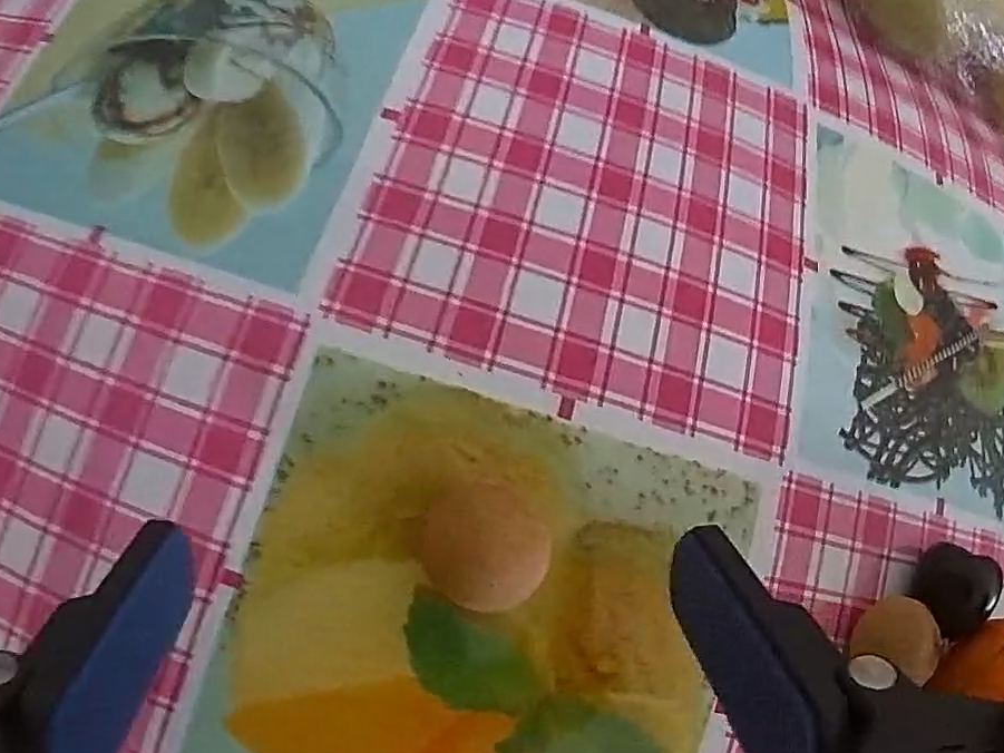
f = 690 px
- The small tan round fruit near (485, 541) width in cm? Leave out the unit.
= 2.7
